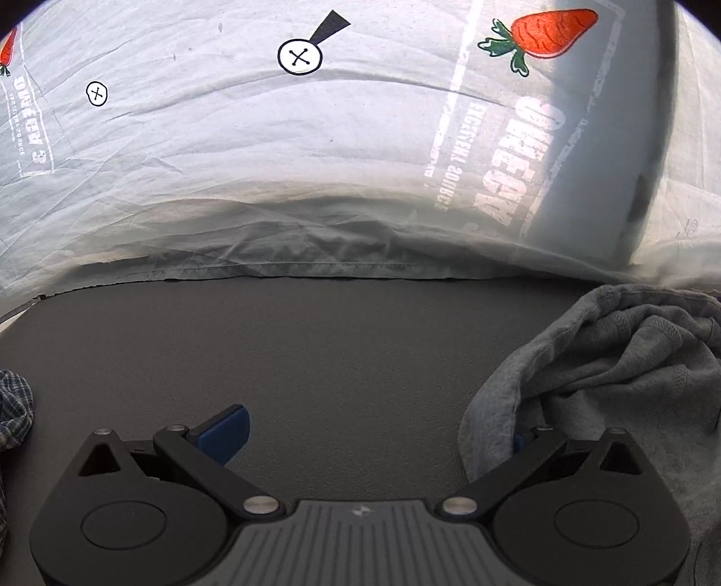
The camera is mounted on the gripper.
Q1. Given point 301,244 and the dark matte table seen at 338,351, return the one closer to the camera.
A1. the dark matte table seen at 338,351

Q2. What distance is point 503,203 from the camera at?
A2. 20.9cm

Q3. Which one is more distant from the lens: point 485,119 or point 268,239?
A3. point 268,239

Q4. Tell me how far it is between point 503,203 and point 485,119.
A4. 6.4cm

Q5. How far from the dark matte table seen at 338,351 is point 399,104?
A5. 15.6cm

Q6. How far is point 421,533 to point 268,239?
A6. 24.5cm

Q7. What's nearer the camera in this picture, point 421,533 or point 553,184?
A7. point 421,533

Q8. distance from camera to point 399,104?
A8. 17.1cm

